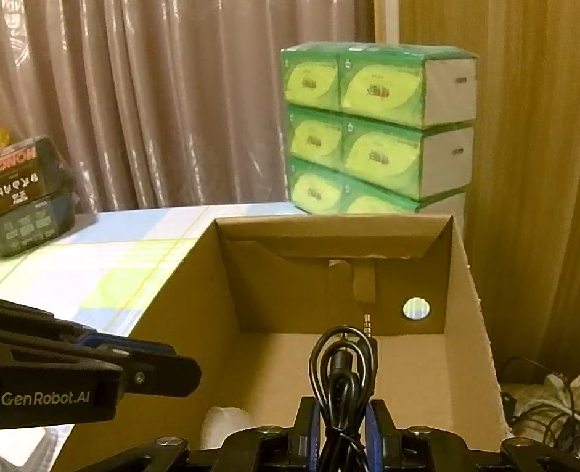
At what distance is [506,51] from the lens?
0.579 m

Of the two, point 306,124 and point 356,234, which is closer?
point 356,234

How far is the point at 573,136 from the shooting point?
614 millimetres

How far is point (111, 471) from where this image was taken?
0.240 feet

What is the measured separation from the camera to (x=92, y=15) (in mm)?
1373

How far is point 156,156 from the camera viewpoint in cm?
160.4

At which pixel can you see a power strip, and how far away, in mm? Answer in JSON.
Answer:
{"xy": [570, 429], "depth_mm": 593}

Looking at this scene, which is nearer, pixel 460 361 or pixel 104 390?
pixel 104 390

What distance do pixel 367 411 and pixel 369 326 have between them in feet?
1.033

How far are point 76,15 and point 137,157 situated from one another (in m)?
0.596

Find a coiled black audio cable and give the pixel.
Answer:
(343,385)

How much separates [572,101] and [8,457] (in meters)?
0.825

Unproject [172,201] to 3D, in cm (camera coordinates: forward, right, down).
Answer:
(168.6, -43.6, -13.5)

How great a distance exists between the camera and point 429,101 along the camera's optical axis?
0.447 m

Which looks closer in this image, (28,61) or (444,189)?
(444,189)

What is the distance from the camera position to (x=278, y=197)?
5.452 ft

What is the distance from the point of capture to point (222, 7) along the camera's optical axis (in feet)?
4.618

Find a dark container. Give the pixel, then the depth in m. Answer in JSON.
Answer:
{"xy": [20, 200], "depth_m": 0.673}

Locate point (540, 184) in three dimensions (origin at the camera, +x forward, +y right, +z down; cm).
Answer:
(65.9, 39.4, -9.3)

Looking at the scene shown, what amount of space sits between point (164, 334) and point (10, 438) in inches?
7.47
